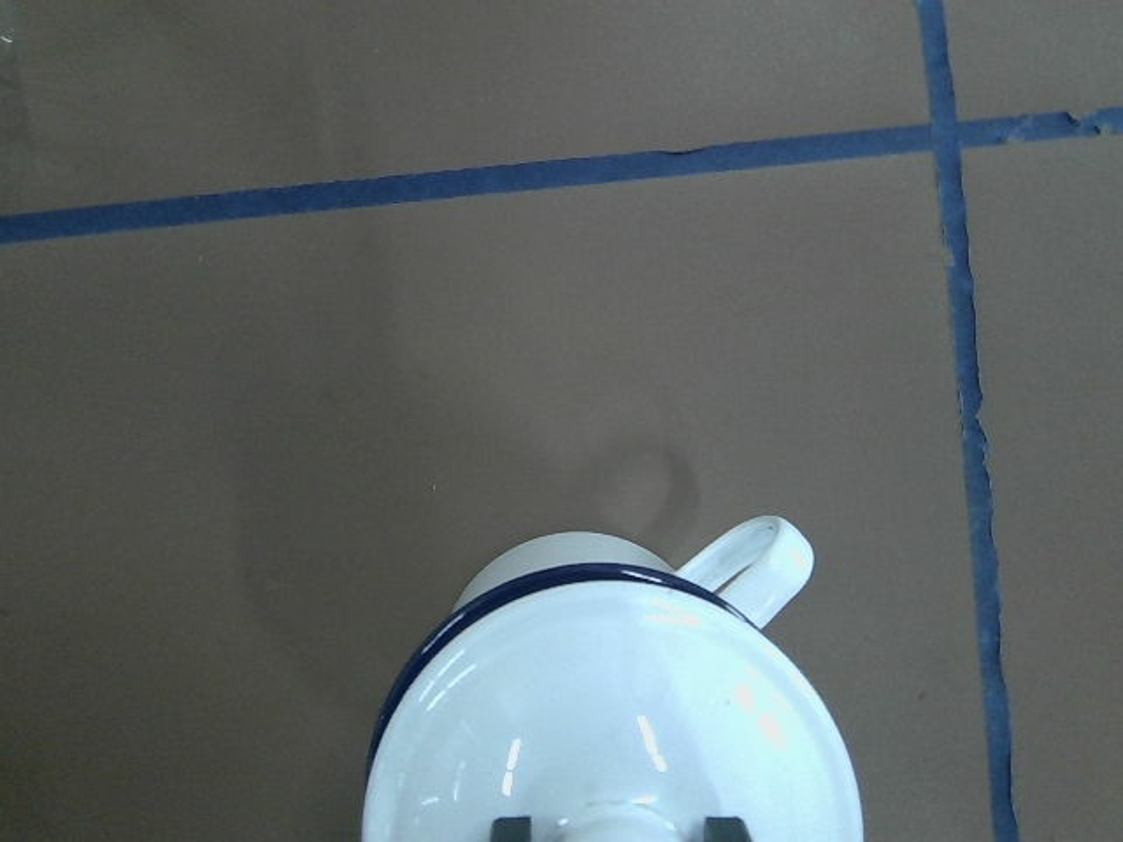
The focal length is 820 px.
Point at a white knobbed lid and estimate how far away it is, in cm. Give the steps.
Position in the image: (615, 711)
Opposite edges: (393, 711), (825, 711)
Size in pixels = 825 - 393 = 432 px
Physical size: about 9.5 cm
Depth = focal length * physical size / size in pixels = 820 * 9.5 / 432 = 18.0 cm
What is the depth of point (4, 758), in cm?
28.8
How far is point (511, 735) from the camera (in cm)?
17.0
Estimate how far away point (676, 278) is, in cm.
29.0
